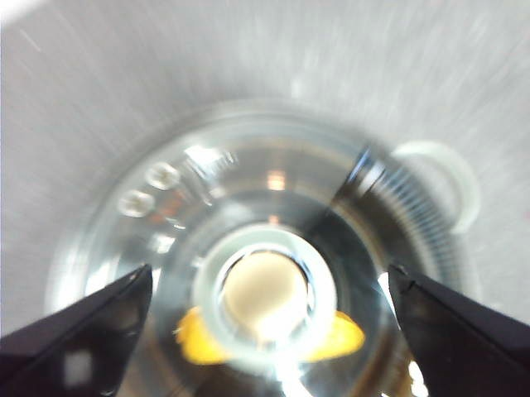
Query: Does the extended centerline of the gripper come within 0.01 m of the knob at (265,288)?
Result: No
Query: Tell me whether the jaws would still fall short of the knob at (265,288) once pushed 0.012 m along their axis.
Result: Yes
